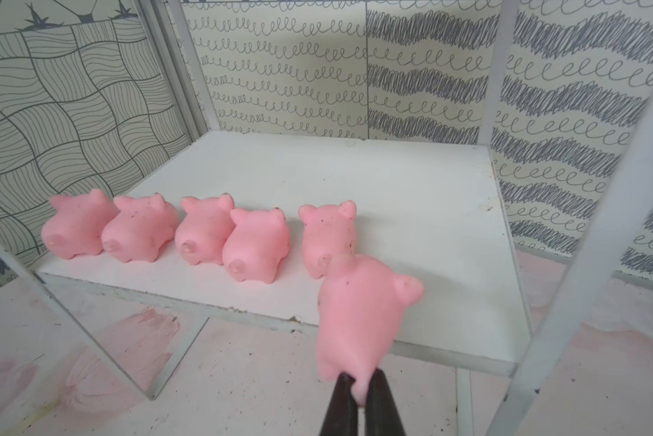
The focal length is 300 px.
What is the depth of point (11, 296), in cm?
38.6
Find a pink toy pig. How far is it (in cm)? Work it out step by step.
Position in the image: (365, 296)
Edges: (318, 303), (391, 343)
Apparent size = sqrt((391 - 318)^2 + (343 - 303)^2) = 83 px
Physical size ≈ 2.6 cm
Depth = focal length * physical size / apparent size = 300 * 2.6 / 83 = 9.4 cm
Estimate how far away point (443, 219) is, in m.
0.202
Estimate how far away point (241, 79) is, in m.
0.522
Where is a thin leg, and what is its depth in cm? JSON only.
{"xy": [178, 355], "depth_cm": 31.5}
